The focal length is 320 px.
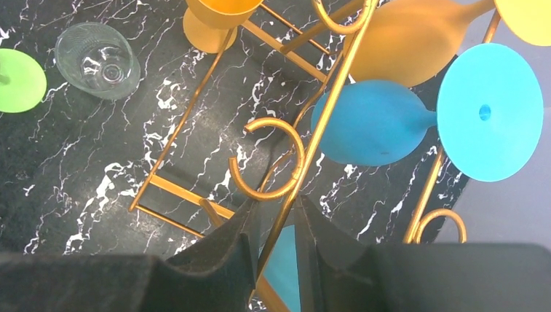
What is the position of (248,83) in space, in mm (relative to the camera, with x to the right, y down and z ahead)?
(-39, -107, 467)

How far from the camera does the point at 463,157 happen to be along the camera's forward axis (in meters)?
0.166

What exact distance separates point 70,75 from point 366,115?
0.942 ft

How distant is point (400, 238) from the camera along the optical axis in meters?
0.567

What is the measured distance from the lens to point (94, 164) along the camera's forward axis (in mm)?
413

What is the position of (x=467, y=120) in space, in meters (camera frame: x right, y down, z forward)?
(0.103, -0.019, 0.166)

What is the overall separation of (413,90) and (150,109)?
436mm

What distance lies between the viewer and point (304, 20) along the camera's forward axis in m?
0.486

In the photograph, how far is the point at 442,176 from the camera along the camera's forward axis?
1.923 ft

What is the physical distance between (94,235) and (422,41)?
0.441 m

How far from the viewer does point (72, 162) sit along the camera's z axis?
406mm

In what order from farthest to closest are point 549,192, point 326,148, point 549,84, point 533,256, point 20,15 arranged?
1. point 549,84
2. point 549,192
3. point 20,15
4. point 326,148
5. point 533,256

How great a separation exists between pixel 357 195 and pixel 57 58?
0.445 metres

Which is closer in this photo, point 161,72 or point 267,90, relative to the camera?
point 161,72

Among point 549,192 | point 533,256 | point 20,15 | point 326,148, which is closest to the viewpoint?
point 533,256

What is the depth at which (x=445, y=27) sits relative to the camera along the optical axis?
231 millimetres

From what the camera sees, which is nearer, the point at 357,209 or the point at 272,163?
the point at 272,163

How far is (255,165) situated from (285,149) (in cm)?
5.3

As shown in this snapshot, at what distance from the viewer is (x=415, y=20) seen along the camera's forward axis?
243mm

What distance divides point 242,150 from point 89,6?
0.268 meters

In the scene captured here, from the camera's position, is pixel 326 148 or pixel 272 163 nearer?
pixel 326 148

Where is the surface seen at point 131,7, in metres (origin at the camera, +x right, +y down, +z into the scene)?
(-0.188, -0.194, 0.415)

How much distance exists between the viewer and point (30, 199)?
0.394 meters
